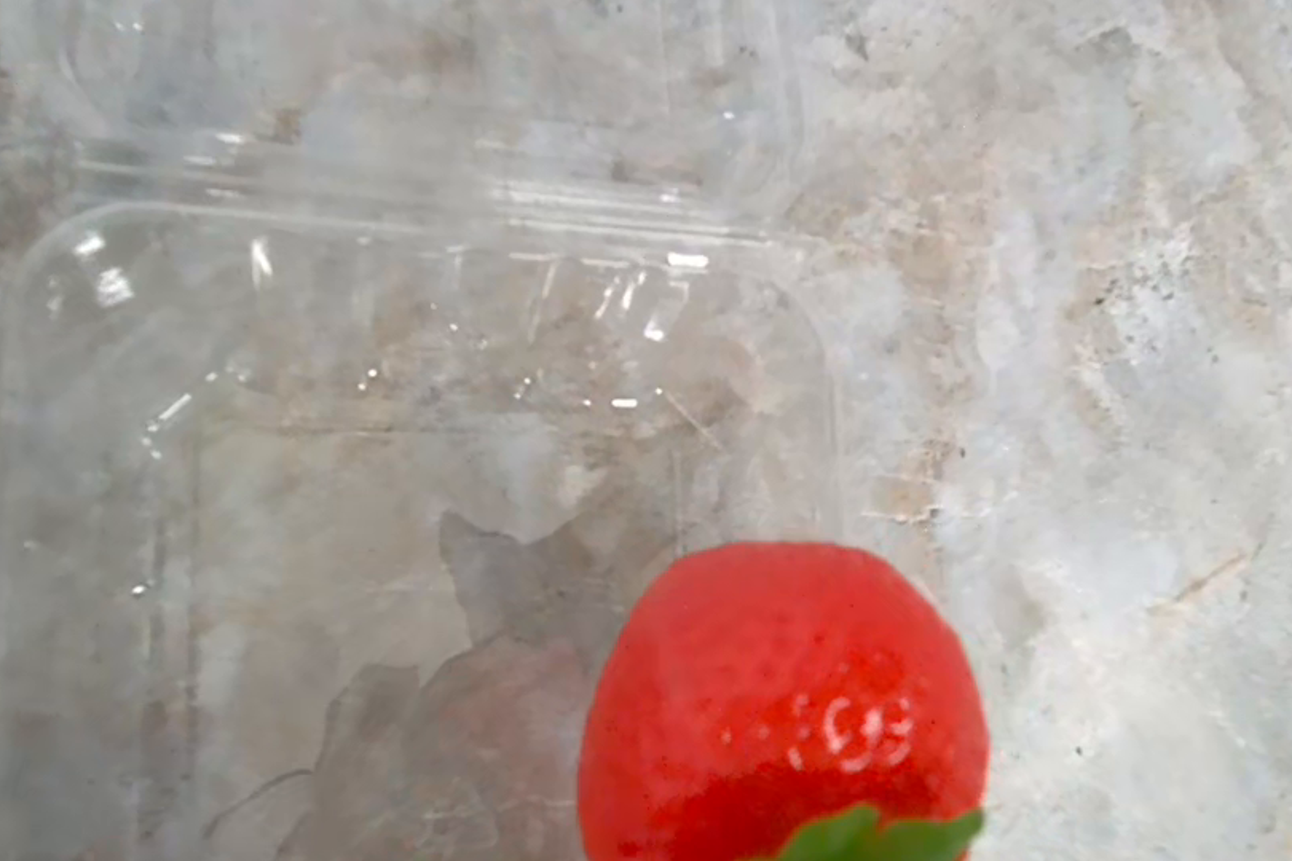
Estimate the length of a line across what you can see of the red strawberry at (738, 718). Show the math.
Actual size ≈ 3.8 cm
Opposite edges: (580, 778), (954, 636)
Apparent size = sqrt((954 - 580)^2 + (778 - 636)^2) = 400 px
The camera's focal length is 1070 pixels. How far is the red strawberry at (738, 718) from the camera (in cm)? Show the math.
Distance from the camera = focal length * actual size / apparent size = 1070 * 3.8 / 400 = 10.2 cm
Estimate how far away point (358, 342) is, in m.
0.16
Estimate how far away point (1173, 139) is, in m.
0.23
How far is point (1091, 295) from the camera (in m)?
0.21
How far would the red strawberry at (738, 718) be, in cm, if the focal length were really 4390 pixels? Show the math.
Distance from the camera = focal length * actual size / apparent size = 4390 * 3.8 / 400 = 41.7 cm
